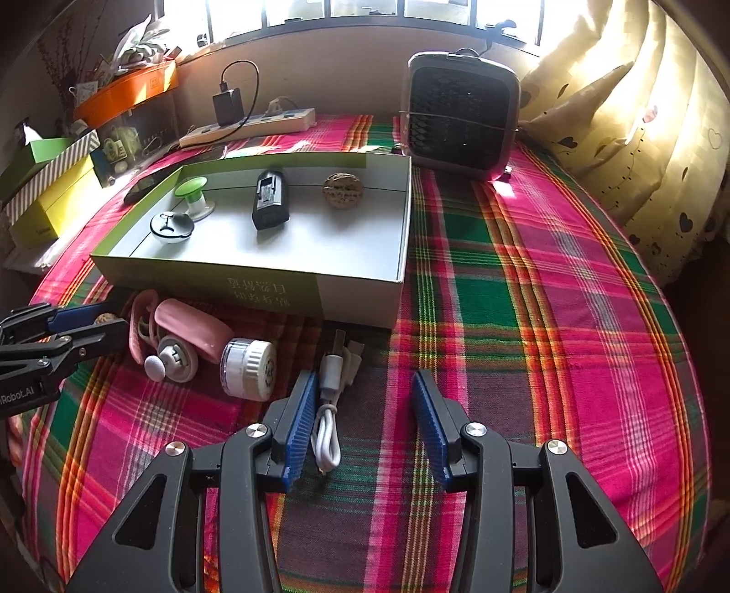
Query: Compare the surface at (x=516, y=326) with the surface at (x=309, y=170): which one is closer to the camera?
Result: The surface at (x=516, y=326)
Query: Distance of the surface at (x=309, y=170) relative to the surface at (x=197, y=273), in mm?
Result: Approx. 146 millimeters
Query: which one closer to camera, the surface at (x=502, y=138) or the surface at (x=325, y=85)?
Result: The surface at (x=502, y=138)
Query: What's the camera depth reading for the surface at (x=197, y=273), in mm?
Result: Approx. 134 millimeters
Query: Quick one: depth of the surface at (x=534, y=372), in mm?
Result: Approx. 128 millimeters
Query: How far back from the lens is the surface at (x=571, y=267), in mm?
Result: Approx. 181 millimeters
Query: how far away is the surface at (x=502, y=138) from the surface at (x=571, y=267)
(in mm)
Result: Approx. 135 millimeters
